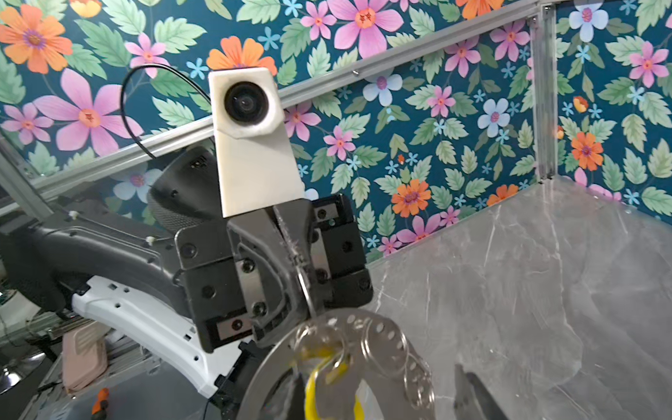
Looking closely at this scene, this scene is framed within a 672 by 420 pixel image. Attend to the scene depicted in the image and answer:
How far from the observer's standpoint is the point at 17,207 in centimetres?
63.8

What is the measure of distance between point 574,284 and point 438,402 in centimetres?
57.8

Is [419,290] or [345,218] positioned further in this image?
[419,290]

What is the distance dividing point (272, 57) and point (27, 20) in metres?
0.346

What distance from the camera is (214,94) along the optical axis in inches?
6.86

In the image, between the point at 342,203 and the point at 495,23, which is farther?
the point at 495,23

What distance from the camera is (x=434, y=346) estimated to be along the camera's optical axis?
0.527 m

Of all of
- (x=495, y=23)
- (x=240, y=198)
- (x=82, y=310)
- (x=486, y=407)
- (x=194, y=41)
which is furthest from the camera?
(x=495, y=23)

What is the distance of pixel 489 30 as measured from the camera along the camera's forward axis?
26.22 inches

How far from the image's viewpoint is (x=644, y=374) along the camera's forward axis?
0.374 meters

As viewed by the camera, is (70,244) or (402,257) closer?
(70,244)

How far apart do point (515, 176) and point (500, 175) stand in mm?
52

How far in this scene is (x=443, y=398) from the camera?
0.257 feet

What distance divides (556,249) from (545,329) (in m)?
0.182

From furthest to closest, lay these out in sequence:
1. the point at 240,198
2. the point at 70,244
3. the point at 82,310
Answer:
the point at 82,310
the point at 70,244
the point at 240,198

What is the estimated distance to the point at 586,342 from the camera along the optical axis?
43.2cm

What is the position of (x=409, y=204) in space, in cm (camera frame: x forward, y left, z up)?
(79.8, -19.1, 1.4)

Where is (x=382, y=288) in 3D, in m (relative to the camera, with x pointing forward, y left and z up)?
(0.680, -0.104, -0.153)

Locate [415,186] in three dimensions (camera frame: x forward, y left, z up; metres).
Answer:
(0.783, -0.202, 0.056)

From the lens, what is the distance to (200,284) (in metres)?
0.184

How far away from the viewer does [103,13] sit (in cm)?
55.6

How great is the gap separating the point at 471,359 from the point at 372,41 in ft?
1.858

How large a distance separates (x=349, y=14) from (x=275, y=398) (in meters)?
0.659
